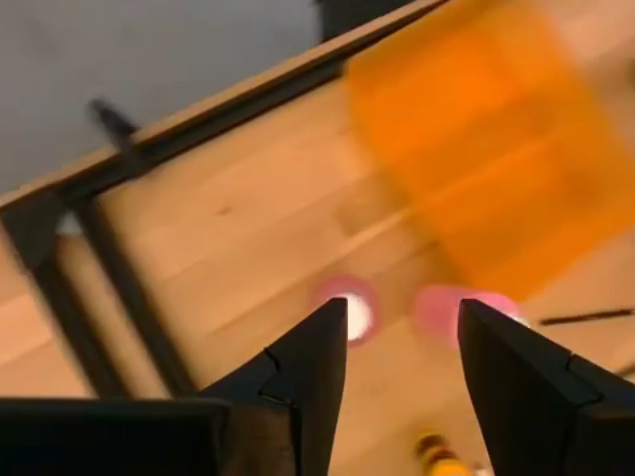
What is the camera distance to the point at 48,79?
129.4 centimetres

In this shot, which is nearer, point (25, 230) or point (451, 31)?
point (25, 230)

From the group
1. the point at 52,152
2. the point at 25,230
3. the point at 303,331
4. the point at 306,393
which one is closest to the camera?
the point at 306,393

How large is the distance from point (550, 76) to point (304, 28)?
1.025 m

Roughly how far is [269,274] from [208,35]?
3.668 ft

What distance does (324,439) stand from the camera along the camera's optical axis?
0.079m

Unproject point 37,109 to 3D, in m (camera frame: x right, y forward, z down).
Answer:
(-0.780, 1.286, -0.362)

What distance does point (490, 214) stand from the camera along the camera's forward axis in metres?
0.421

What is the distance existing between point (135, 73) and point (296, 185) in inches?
42.86

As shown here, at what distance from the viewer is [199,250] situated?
42.1cm

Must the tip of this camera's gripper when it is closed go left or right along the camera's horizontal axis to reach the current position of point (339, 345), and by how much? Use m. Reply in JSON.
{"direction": "left", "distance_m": 0.017}

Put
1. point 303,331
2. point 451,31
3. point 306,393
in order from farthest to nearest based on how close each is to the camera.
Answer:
1. point 451,31
2. point 303,331
3. point 306,393

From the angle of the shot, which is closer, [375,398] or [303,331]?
[303,331]

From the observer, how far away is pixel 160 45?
1.300 m

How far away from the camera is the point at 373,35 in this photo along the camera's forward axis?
41.8cm

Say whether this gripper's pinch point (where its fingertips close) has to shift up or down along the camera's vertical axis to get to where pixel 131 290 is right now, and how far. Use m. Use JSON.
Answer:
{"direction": "down", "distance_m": 0.027}

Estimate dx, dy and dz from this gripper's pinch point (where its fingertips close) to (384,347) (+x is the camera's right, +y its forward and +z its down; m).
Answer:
(0.045, 0.307, 0.087)

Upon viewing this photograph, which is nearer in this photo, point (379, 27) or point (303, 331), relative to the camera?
point (303, 331)

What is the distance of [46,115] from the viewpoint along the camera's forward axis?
1.285m

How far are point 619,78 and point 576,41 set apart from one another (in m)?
0.062

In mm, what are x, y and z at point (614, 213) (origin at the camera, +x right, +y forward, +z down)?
(314, 420, -26)

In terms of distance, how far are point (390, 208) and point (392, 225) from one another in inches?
0.68

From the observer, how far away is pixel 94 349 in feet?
1.319

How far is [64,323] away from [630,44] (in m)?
0.632

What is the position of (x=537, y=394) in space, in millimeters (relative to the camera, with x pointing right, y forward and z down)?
(35, 63, 25)

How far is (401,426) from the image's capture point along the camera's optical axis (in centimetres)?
41.0

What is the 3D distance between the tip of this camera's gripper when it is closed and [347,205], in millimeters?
320
